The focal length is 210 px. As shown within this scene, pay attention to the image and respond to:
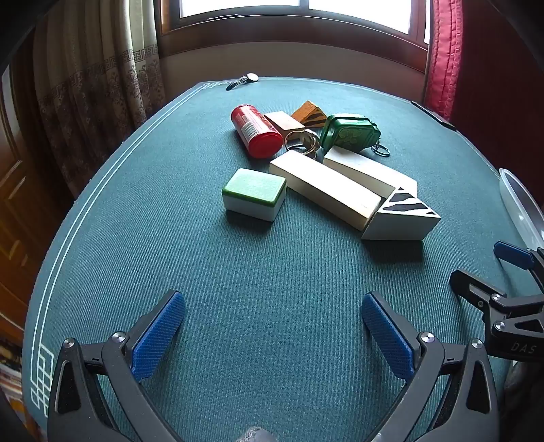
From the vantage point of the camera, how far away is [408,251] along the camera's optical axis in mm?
130

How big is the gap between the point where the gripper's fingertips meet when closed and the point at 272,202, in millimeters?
53

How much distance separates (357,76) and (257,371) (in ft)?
2.770

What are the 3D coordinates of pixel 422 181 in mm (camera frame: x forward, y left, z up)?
(182, -164, 54)

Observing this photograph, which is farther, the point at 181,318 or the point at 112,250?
the point at 112,250

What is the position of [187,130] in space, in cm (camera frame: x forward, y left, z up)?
(24.7, 11.6, 13.7)

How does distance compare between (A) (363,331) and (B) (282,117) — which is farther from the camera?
(B) (282,117)

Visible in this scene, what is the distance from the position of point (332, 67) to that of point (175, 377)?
33.15 inches

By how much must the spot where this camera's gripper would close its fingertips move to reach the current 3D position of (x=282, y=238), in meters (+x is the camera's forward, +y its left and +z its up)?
(0.006, -0.007, 0.030)

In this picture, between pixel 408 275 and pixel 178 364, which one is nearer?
pixel 178 364

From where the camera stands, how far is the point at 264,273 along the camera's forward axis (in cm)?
12.1

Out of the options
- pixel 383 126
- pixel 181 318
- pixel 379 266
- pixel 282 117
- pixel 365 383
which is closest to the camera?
pixel 365 383

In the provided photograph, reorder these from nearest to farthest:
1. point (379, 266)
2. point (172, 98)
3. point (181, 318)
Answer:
point (181, 318) → point (379, 266) → point (172, 98)

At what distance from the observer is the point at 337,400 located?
2.98 inches

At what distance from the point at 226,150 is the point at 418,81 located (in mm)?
845

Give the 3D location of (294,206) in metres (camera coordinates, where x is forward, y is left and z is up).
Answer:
(0.154, -0.016, 0.018)

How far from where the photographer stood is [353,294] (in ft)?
0.370

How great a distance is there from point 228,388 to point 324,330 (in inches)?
2.33

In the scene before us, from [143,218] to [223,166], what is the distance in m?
0.087

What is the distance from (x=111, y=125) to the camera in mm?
548

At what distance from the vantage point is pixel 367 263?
0.125m

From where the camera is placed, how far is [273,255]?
5.06 inches

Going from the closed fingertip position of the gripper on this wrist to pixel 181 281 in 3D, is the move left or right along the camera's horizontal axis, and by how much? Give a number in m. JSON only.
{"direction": "left", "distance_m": 0.055}

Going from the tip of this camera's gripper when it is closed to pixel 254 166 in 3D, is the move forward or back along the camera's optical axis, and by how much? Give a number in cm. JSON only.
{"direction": "forward", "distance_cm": 5.5}

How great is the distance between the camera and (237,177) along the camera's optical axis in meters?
0.145

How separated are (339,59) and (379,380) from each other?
0.829 meters

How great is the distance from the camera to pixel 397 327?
72 mm
